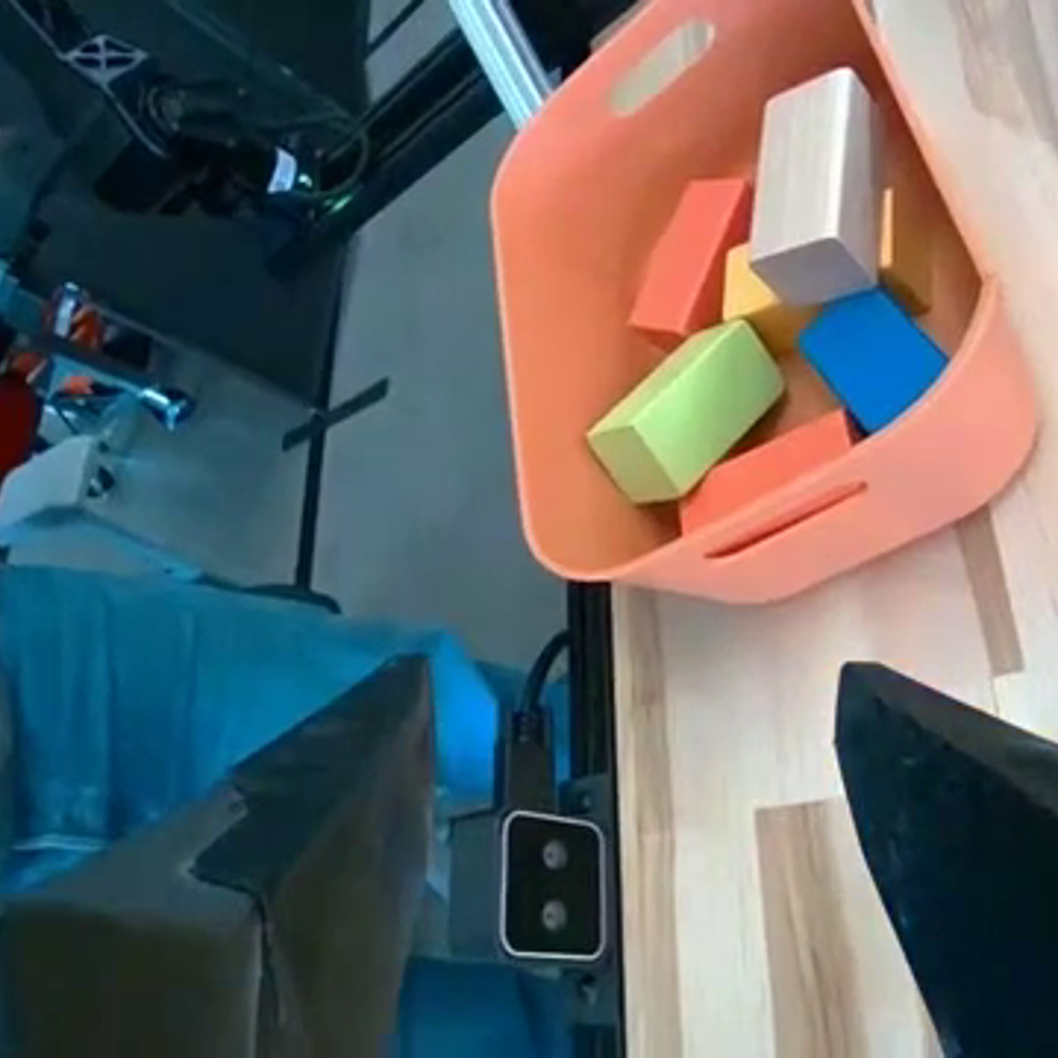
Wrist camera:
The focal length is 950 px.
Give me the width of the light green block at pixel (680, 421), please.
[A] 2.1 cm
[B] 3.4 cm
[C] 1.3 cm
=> [B]
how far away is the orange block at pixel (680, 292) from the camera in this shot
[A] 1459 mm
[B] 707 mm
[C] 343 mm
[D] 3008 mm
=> [C]
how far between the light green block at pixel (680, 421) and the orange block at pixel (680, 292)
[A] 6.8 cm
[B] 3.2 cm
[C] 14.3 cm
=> [A]
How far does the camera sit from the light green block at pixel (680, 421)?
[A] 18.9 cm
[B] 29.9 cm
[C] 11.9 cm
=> [B]
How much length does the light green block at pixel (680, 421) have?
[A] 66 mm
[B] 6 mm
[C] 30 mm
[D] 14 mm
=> [A]
